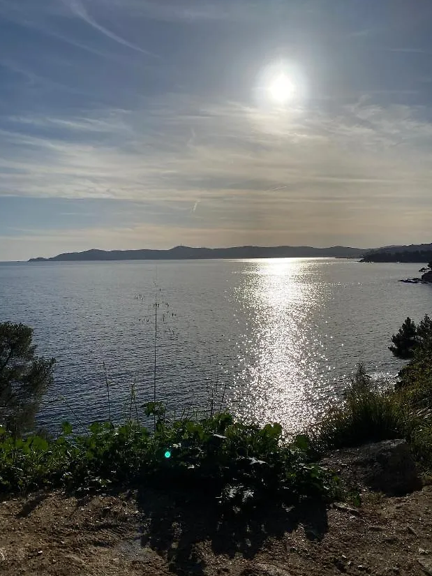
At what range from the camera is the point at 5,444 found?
6089 millimetres

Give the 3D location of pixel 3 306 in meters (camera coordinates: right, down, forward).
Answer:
(-38.33, 3.34, 76.48)

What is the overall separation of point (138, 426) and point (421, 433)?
483cm

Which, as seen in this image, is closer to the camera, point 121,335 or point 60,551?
point 60,551

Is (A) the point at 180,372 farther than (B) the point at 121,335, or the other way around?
(B) the point at 121,335

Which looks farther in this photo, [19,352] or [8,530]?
[19,352]

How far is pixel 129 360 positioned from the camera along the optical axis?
3887 centimetres

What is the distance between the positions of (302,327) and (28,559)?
55474mm

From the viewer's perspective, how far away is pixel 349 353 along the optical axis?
4170 cm

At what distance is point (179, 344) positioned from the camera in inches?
1792

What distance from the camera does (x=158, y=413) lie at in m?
6.65

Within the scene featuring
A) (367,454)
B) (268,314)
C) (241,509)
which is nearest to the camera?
(241,509)

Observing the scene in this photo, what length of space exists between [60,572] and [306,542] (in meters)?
2.46

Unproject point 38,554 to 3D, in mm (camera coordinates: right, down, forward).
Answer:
(-1725, 2598, 4186)

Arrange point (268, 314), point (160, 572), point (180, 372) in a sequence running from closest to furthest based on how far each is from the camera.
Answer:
point (160, 572) < point (180, 372) < point (268, 314)

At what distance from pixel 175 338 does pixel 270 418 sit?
22377 millimetres

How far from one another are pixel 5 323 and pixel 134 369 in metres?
11.3

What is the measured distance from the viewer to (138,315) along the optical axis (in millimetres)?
65824

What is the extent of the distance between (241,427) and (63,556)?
9.34 feet

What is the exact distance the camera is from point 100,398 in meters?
29.3

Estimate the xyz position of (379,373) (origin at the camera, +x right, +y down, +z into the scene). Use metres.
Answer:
(12.99, 6.80, 33.67)

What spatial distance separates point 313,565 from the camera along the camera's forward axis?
4194mm

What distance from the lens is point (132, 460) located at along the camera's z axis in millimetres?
5944
